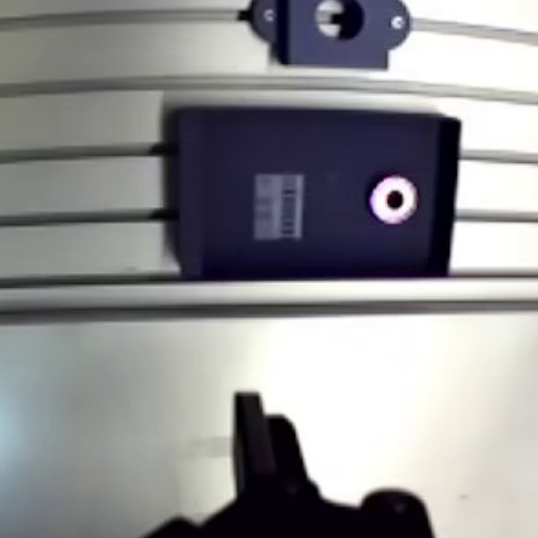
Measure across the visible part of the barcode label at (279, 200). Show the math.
Actual size ≈ 4.9 cm
Edges: (279, 175), (279, 239)
Size in pixels = 239 - 175 = 64 px
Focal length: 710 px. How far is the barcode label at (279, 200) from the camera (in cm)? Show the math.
Distance = focal length * actual size / size in pixels = 710 * 4.9 / 64 = 54.4 cm
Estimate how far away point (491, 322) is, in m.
0.561
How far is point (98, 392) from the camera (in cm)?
57.0
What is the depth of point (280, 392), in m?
0.577
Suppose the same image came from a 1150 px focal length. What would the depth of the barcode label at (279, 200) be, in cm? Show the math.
Distance = focal length * actual size / size in pixels = 1150 * 4.9 / 64 = 88.0 cm
